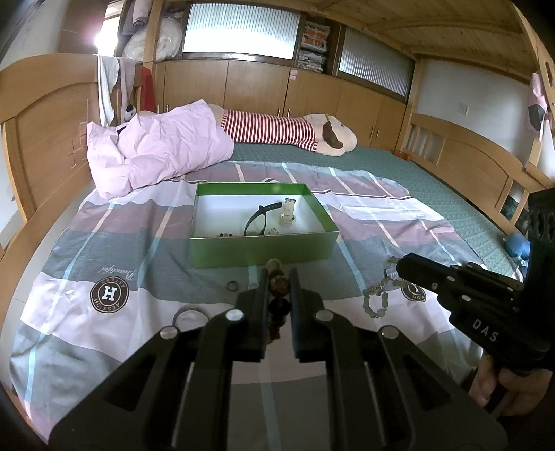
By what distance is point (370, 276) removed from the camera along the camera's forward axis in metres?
0.405

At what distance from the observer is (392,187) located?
84.9cm

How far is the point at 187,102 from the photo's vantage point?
106.9cm

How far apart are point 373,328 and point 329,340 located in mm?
310

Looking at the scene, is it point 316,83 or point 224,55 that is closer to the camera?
point 224,55

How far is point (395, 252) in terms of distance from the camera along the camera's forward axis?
459 mm

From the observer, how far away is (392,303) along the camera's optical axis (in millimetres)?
351

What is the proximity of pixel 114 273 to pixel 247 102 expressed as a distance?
3.952 feet

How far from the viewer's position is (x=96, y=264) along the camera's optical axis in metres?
0.306

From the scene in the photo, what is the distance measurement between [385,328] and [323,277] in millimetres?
338

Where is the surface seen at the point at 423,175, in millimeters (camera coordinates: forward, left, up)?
(1210, -1013, 313)

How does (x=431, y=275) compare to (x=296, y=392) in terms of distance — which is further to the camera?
(x=296, y=392)

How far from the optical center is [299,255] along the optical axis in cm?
40.7

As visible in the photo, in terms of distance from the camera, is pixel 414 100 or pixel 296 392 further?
pixel 414 100

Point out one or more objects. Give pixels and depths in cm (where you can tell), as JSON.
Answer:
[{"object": "pale bead bracelet", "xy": [376, 298]}, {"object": "green box", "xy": [264, 248], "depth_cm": 37.4}]

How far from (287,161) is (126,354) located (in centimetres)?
88.5

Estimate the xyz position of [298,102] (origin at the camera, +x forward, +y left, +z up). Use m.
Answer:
(1.236, -0.138, 0.769)

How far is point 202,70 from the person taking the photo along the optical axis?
3.202 ft
